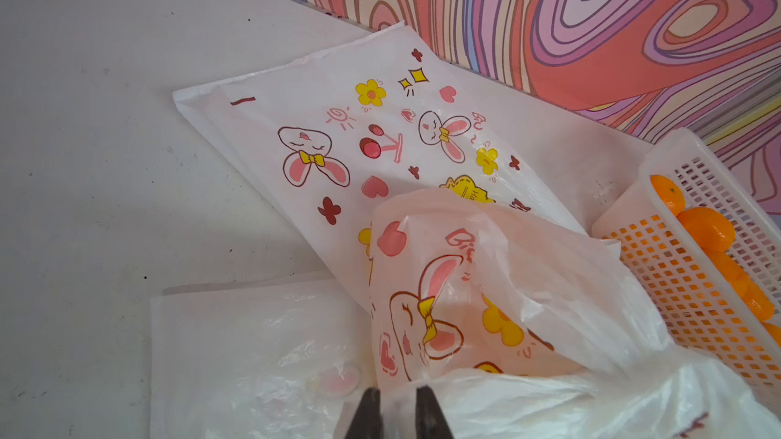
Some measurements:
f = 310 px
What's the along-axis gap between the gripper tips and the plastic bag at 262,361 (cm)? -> 9.1 cm.
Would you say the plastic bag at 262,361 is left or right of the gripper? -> Left.
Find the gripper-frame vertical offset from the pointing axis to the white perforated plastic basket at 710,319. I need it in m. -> 0.149 m down.
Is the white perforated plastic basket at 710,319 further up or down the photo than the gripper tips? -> Up.
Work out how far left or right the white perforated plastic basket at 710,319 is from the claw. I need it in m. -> 0.355 m to the right.
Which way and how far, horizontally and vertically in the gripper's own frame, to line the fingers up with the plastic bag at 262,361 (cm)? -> 9.3 cm to the left, then 8.2 cm down.
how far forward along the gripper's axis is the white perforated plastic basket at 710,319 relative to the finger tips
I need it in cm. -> 20.5 cm.
